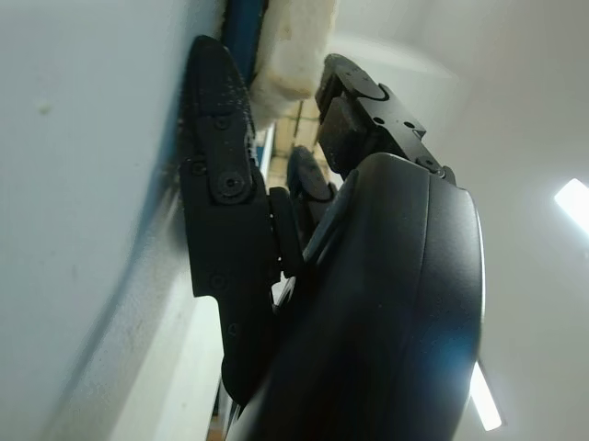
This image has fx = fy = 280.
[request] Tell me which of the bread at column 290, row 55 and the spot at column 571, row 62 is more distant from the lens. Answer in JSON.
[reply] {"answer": "spot at column 571, row 62"}
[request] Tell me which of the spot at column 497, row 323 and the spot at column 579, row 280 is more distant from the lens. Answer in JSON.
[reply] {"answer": "spot at column 497, row 323"}
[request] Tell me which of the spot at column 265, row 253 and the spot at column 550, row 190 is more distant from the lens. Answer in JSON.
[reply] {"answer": "spot at column 550, row 190"}
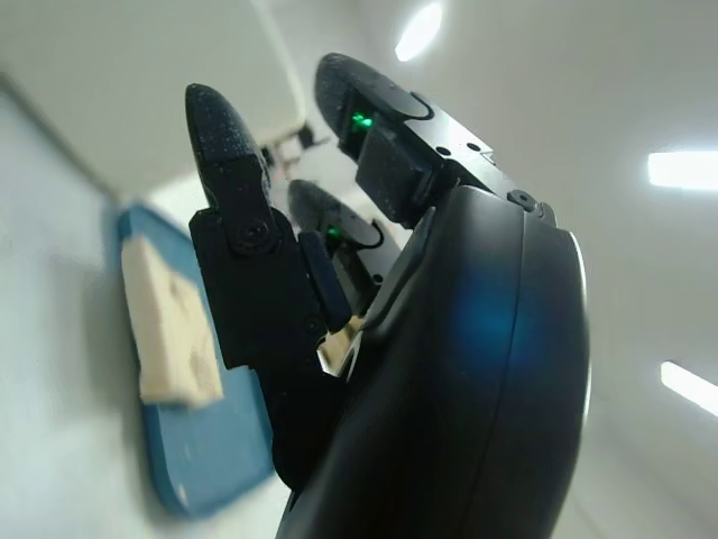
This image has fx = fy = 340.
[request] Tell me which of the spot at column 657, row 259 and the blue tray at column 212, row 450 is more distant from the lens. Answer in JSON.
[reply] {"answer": "spot at column 657, row 259"}
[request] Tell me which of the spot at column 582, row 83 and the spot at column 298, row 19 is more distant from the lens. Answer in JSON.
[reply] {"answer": "spot at column 298, row 19"}
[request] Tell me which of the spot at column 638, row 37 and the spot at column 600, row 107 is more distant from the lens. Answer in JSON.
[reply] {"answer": "spot at column 600, row 107"}
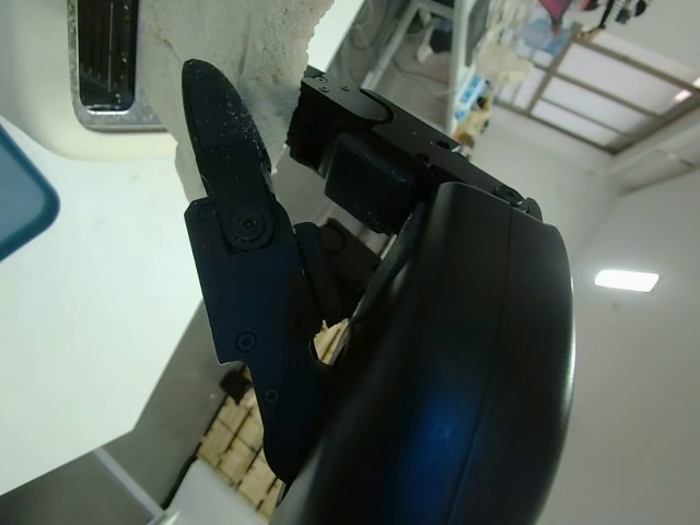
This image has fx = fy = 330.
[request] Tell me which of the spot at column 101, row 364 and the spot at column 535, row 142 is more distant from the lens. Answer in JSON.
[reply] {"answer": "spot at column 535, row 142"}
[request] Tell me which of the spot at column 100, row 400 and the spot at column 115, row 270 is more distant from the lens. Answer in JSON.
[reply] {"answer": "spot at column 100, row 400"}
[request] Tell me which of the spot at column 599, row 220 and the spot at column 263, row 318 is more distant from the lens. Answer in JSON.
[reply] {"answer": "spot at column 599, row 220"}
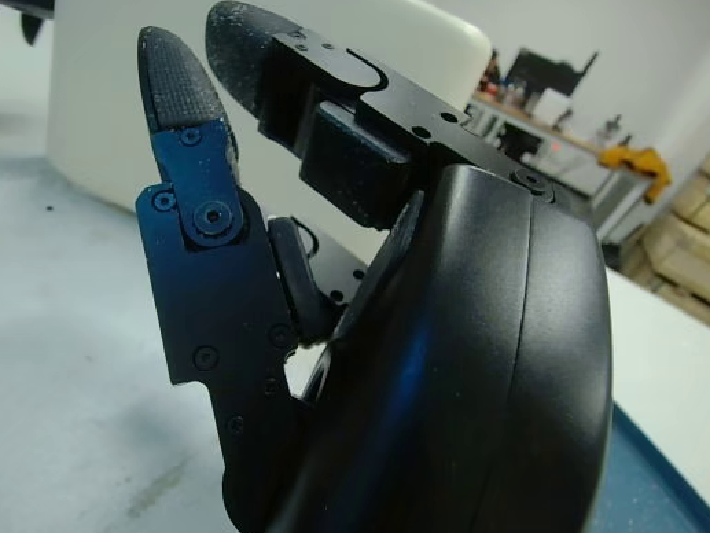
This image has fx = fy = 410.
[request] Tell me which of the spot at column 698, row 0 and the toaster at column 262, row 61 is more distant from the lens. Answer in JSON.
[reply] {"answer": "spot at column 698, row 0"}
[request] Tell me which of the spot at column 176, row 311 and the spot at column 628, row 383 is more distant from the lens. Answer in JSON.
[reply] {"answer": "spot at column 628, row 383"}
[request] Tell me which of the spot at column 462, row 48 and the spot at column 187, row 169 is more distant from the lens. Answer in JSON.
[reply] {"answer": "spot at column 462, row 48"}
